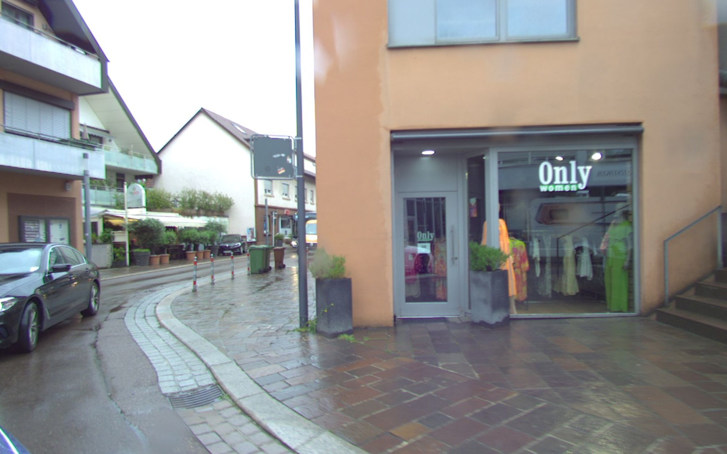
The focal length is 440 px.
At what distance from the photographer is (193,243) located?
2554cm

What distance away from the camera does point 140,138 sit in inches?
1326

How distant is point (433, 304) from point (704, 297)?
3.74 meters

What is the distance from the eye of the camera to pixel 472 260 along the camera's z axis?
6.53 m

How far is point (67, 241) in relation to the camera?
57.5 feet

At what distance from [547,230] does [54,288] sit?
1406 cm

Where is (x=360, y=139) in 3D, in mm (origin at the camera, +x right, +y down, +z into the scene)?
(-39, -1273, 6620)

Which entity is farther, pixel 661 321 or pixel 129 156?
pixel 129 156

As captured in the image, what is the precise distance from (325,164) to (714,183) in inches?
225

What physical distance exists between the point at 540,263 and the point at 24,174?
1707 cm

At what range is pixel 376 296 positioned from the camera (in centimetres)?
658

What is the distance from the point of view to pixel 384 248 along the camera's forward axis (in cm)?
659

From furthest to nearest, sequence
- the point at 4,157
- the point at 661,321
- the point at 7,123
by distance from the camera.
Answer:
1. the point at 7,123
2. the point at 4,157
3. the point at 661,321

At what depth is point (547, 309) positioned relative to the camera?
824 centimetres

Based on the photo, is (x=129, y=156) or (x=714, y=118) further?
(x=129, y=156)

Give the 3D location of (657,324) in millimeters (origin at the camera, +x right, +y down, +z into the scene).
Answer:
(4220, 1356, 6282)

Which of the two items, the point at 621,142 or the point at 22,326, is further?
the point at 621,142

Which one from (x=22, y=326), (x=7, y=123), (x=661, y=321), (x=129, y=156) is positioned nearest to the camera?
(x=22, y=326)

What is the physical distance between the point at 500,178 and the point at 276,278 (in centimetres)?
1126

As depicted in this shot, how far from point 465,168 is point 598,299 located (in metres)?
3.95

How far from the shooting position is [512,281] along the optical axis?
20.9 feet

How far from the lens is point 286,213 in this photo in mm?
38789

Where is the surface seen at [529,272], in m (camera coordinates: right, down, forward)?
(2.93, 0.78, 7.71)
